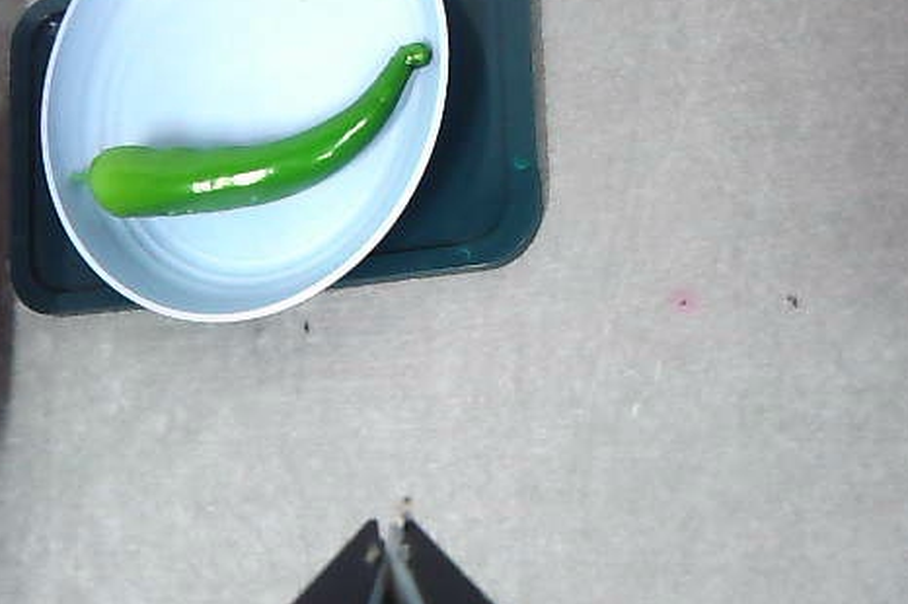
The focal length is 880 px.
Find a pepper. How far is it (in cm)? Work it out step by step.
Pixel: (256, 168)
Edges: (101, 206), (395, 103)
Apparent size = √((395 − 101)² + (206 − 103)²) = 312 px
Real size ≈ 13.8 cm
Distance from the camera = focal length × real size / apparent size = 880 × 13.8 / 312 = 38.9 cm
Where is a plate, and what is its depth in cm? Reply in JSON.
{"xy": [238, 8], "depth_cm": 40.3}
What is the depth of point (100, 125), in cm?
41.6
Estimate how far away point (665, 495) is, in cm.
33.1
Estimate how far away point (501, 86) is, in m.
0.361
